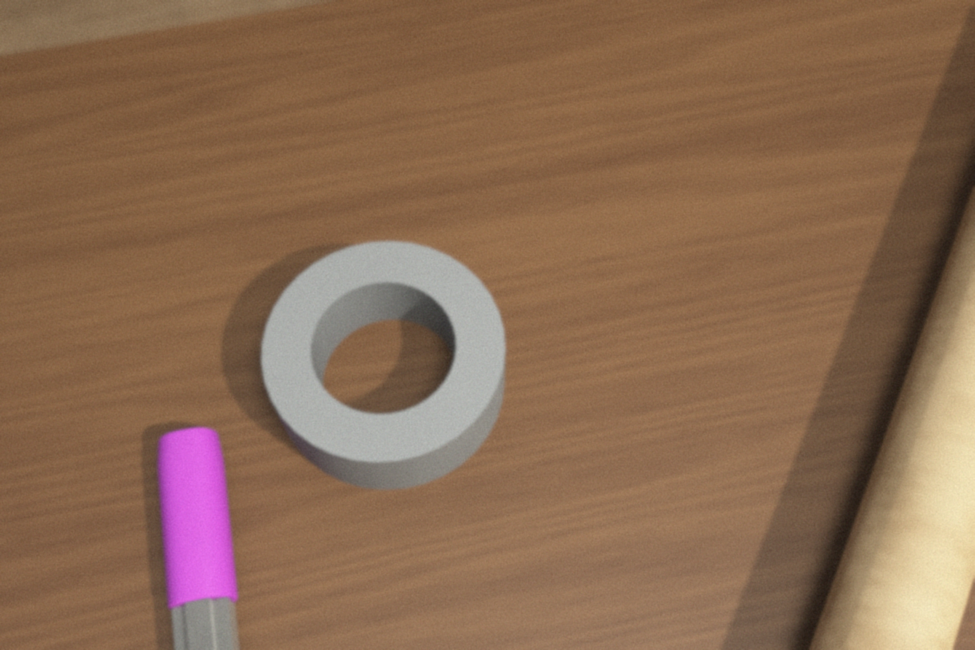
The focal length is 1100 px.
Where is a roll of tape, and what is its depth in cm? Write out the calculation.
Location: (356, 304)
Opposite edges: (383, 241), (383, 489)
Span in pixels = 489 - 241 = 248 px
Actual span ~ 5.6 cm
Distance = focal length * actual span / span in pixels = 1100 * 5.6 / 248 = 24.8 cm
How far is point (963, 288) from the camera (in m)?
0.244
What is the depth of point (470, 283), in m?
0.249
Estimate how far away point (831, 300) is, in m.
0.268
